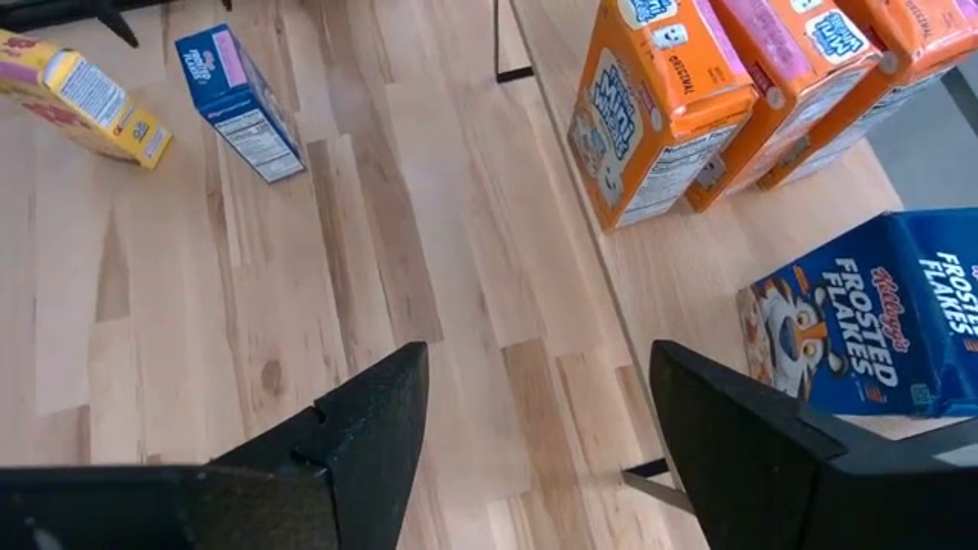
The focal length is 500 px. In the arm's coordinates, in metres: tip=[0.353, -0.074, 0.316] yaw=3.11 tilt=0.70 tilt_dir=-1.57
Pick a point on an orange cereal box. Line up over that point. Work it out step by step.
Orange cereal box: pixel (922, 32)
Going straight down, the gripper lands at: (519, 426)
Gap right in the picture ≈ 0.163 m
Gap up in the picture ≈ 0.144 m
Picture right, in the arm's axes = (cos(yaw), sin(yaw)) = (cos(3.11), sin(3.11)) = (-1.000, 0.032)
Picture up, in the arm's axes = (-sin(yaw), cos(yaw)) = (-0.032, -1.000)
Move = gap right × picture right + gap up × picture up = 0.163 × (-1.000, 0.032) + 0.144 × (-0.032, -1.000) = (-0.168, -0.139) m
New position = tip + move = (0.353, -0.074) + (-0.168, -0.139) = (0.185, -0.213) m
Length of the move = √((-0.168)² + (-0.139)²) = 0.218 m
Lined up before the move (within 0.02 m)? 0.218 ≥ 0.02, so no
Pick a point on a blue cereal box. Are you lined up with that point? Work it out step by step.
Blue cereal box: pixel (861, 315)
Going straight down, the gripper lands at: (519, 426)
Gap right in the picture ≈ 0.133 m
Gap up in the picture ≈ 0.032 m
Picture right, in the arm's axes = (cos(yaw), sin(yaw)) = (cos(3.11), sin(3.11)) = (-1.000, 0.032)
Picture up, in the arm's axes = (-sin(yaw), cos(yaw)) = (-0.032, -1.000)
Move = gap right × picture right + gap up × picture up = 0.133 × (-1.000, 0.032) + 0.032 × (-0.032, -1.000) = (-0.134, -0.028) m
New position = tip + move = (0.353, -0.074) + (-0.134, -0.028) = (0.219, -0.102) m
Length of the move = √((-0.134)² + (-0.028)²) = 0.137 m
Lined up (within 0.02 m)? 0.137 ≥ 0.02, so no
